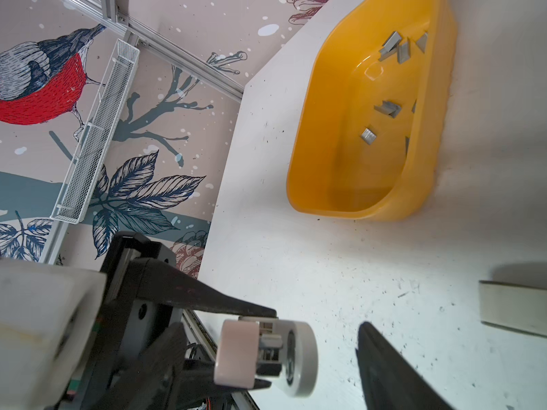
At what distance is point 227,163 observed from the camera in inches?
29.07

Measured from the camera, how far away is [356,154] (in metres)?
0.303

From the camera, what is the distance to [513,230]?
0.169m

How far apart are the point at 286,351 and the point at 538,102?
0.247m

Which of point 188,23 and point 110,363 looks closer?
point 110,363

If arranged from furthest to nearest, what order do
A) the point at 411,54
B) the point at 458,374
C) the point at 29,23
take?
the point at 29,23, the point at 411,54, the point at 458,374

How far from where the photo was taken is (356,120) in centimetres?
31.8

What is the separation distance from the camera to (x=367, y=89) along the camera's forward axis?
12.41 inches

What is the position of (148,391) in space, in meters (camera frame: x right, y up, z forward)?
(-0.037, -0.051, 0.068)

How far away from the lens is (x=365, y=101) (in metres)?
0.311

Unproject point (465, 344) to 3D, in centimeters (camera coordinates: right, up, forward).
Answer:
(14.4, -9.8, 17.6)

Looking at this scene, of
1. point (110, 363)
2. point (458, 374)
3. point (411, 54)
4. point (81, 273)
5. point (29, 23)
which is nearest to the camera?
point (81, 273)

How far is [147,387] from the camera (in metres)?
0.068

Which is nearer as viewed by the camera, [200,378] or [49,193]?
[200,378]

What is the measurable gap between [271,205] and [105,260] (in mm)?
338

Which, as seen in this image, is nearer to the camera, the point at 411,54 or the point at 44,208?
the point at 411,54

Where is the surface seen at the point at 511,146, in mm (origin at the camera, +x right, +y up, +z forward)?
(187, 43, 181)

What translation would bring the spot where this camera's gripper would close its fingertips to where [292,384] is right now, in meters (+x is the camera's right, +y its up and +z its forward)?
(0.010, -0.020, 0.001)

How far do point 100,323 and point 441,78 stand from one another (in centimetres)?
30.3

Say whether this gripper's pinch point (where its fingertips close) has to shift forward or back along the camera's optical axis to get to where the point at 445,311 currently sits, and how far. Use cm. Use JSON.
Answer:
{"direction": "forward", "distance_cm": 9.5}

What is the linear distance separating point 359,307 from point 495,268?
4.83 inches

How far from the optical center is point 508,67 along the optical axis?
0.195m

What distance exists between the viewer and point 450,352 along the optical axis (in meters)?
0.181

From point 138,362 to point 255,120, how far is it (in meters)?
0.624

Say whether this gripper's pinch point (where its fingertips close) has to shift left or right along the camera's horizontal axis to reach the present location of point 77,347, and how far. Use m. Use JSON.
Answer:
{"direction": "left", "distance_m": 0.061}

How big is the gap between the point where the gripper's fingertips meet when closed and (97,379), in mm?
86

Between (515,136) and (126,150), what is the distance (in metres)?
0.804
